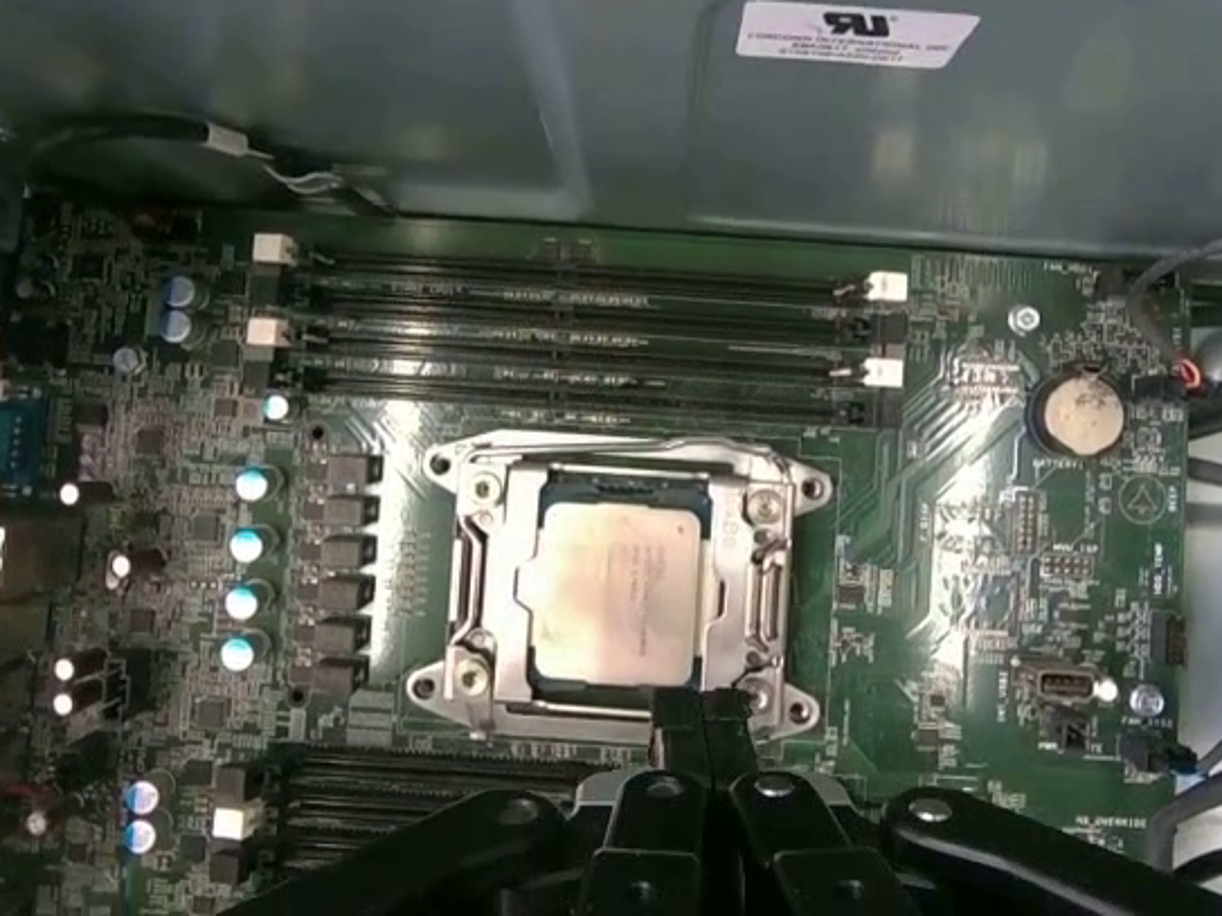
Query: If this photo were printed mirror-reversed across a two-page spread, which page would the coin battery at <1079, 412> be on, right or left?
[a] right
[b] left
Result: b
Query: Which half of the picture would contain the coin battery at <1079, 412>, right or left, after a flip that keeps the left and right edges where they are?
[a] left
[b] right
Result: b
